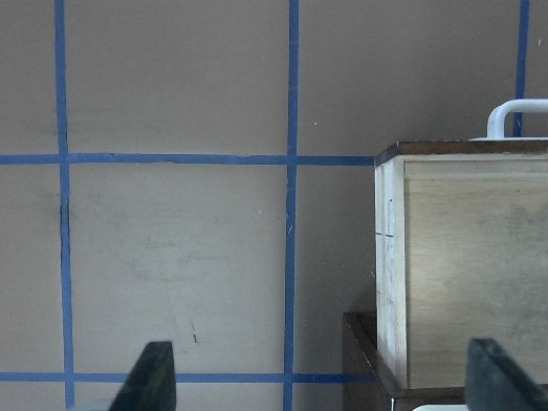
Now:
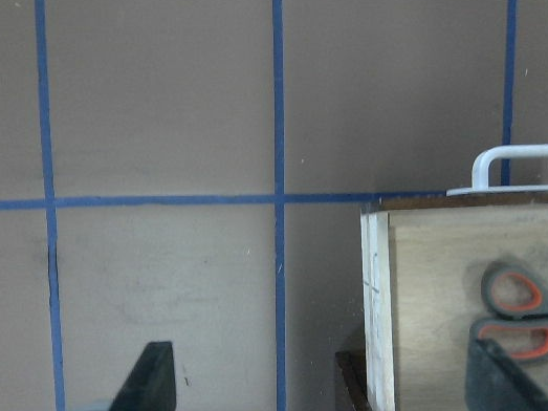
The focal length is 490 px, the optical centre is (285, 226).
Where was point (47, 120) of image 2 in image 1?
[63, 75]
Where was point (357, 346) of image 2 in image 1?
[366, 307]
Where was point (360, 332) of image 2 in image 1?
[370, 292]
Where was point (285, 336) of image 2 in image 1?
[294, 296]
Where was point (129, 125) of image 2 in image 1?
[144, 82]
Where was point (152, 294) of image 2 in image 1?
[163, 251]
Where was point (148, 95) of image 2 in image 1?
[164, 53]
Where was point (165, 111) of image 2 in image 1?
[180, 69]
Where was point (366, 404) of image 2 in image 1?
[376, 352]
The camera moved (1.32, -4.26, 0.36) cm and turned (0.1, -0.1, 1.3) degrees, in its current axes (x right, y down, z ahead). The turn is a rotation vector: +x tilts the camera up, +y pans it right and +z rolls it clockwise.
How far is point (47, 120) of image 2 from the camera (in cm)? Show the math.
Same point in image 1: (63, 75)
Lens distortion: small
Corrected for the turn = (63, 75) rotated by (-0.1, 0.1, -1.3) degrees = (61, 81)
Shift in y = 81 - 120 = -39 px
Pixels from centre = 81 - 226 = -145 px
Depth = (focal length * move down - pixels from centre * move ahead) / shift = (490 * (-4.26) - (-145) * 0.36) / (-39) = (-2087.4 - (-52.2)) / (-39) = -2035.2 / (-39) = 52.2 cm
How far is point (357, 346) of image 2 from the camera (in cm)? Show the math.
Same point in image 1: (366, 307)
Lens distortion: small
Corrected for the turn = (366, 307) rotated by (-0.1, 0.1, -1.3) degrees = (369, 306)
Shift in y = 306 - 346 = -40 px
Pixels from centre = 306 - 226 = 80 px
Depth = (focal length * move down - pixels from centre * move ahead) / shift = (490 * (-4.26) - 80 * 0.36) / (-40) = (-2087.4 - 28.8) / (-40) = -2116.2 / (-40) = 52.9 cm
